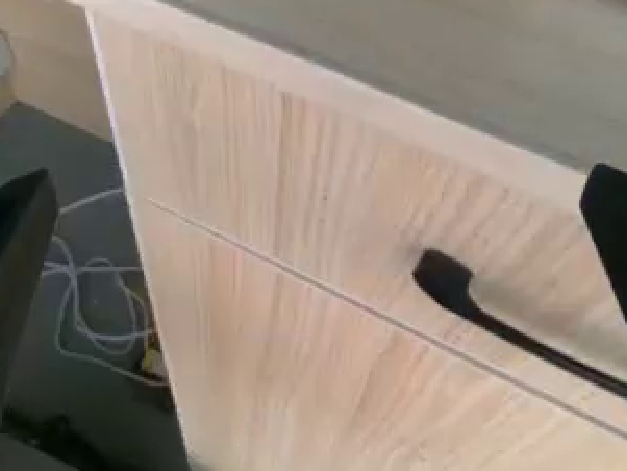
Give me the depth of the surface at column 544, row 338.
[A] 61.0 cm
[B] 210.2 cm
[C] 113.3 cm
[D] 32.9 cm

D

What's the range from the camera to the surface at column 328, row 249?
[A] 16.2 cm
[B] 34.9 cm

B

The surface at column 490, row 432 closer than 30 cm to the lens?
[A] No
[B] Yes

A

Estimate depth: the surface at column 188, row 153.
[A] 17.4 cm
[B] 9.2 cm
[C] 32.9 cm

C

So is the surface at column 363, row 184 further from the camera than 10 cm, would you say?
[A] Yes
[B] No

A

